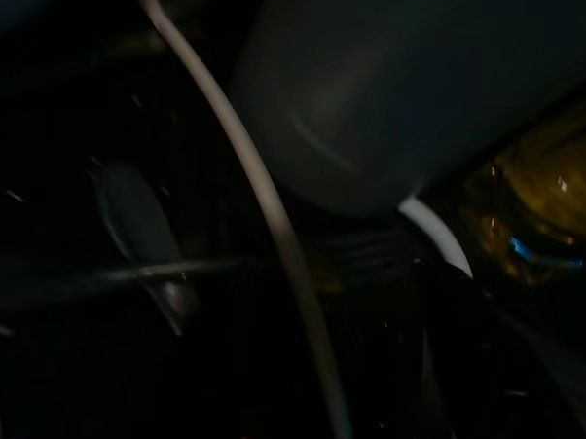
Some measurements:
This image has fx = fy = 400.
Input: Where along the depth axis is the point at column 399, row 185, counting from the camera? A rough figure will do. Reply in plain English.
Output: From the lens, the point at column 399, row 185 is about 14 centimeters away.
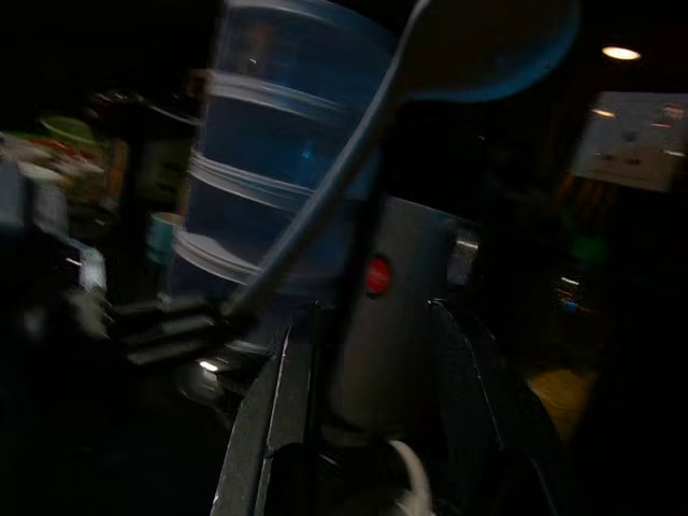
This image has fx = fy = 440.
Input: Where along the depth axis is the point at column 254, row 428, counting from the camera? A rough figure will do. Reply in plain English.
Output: From the lens, the point at column 254, row 428 is about 7 centimeters away.
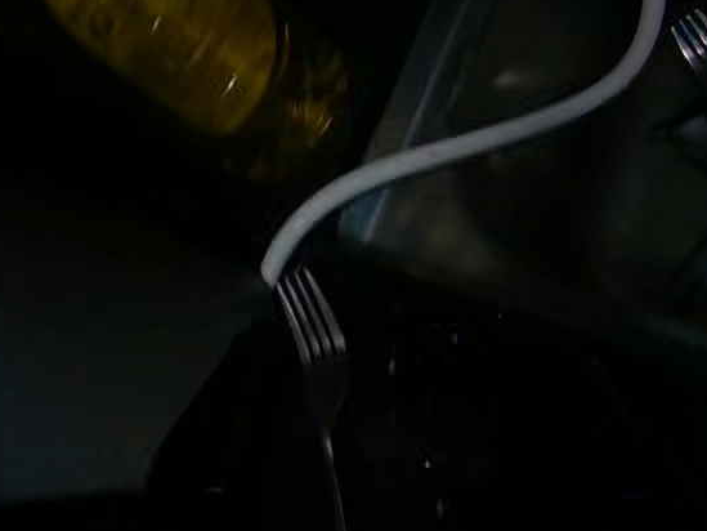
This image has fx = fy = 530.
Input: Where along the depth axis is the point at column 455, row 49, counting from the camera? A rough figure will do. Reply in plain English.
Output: From the lens, the point at column 455, row 49 is about 26 centimeters away.
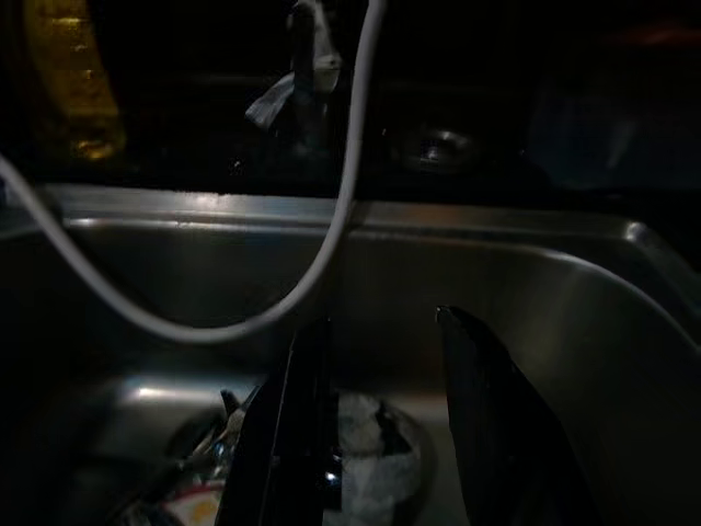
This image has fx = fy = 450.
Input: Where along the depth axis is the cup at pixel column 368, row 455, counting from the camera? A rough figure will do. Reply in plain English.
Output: From the lens, the cup at pixel column 368, row 455 is about 32 centimeters away.
